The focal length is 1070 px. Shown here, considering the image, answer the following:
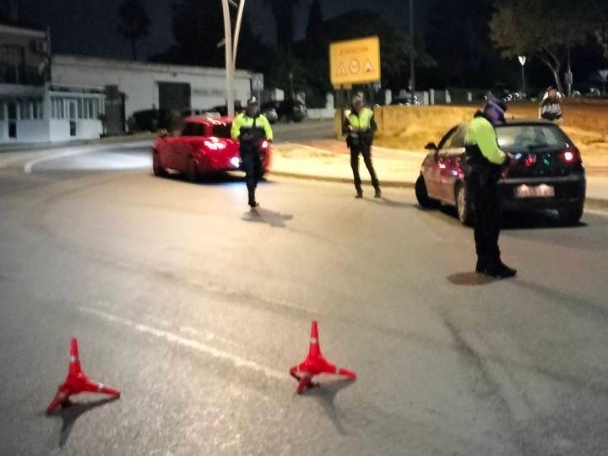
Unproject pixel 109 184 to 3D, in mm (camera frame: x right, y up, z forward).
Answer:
(-4064, 923, 22636)

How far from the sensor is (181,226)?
15.0m

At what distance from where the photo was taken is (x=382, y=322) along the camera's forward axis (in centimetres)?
835

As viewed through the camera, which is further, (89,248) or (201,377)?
(89,248)

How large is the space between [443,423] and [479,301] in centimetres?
340

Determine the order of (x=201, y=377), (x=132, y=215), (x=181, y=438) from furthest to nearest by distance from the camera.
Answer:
1. (x=132, y=215)
2. (x=201, y=377)
3. (x=181, y=438)

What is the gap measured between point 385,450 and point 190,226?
9.86 metres

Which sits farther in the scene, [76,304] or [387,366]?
[76,304]

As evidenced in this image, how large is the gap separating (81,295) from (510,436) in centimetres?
542

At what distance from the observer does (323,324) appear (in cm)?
838

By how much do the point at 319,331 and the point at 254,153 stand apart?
889cm

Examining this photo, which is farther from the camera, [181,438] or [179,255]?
[179,255]

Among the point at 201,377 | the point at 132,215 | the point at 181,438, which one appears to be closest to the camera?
the point at 181,438

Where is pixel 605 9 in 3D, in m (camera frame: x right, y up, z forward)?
(15.27, 11.03, 52.97)

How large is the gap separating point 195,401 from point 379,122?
30854 mm

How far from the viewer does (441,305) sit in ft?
29.3

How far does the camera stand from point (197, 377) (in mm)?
6904

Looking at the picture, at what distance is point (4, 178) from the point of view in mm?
24831

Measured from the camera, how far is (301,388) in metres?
6.46

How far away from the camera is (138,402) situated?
6.37 m

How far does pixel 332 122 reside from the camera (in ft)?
218

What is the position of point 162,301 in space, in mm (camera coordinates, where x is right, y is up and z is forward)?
(-1233, -641, 9497)

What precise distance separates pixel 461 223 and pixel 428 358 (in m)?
7.50
